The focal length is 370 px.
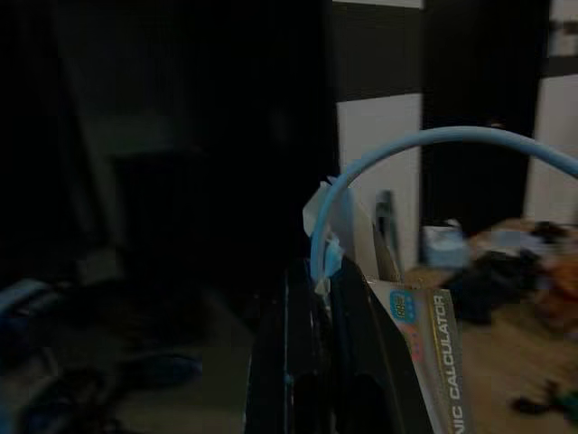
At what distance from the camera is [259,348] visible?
0.234 ft

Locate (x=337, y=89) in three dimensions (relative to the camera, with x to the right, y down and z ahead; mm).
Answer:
(118, -311, 932)

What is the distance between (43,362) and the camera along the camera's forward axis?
84.6 centimetres

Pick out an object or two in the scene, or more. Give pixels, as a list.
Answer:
- pale blue looped cable (434, 136)

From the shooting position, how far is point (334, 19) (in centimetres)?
89.5

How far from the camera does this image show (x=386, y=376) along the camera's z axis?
6.3 cm

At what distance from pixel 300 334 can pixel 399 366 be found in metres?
0.019

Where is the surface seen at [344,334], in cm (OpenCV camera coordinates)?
(1.0, 2.4, 7.2)

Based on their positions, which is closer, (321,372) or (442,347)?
(321,372)

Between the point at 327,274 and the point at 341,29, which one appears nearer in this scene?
the point at 327,274

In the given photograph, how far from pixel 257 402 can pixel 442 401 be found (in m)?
0.065

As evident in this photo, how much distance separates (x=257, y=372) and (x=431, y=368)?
6.2cm

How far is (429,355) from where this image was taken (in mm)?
106

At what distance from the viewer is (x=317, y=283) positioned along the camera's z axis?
0.086 meters

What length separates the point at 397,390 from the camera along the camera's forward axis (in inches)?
2.44

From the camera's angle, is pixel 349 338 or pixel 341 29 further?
pixel 341 29

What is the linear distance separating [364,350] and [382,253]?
0.064 meters

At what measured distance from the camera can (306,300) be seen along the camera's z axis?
7.8 centimetres
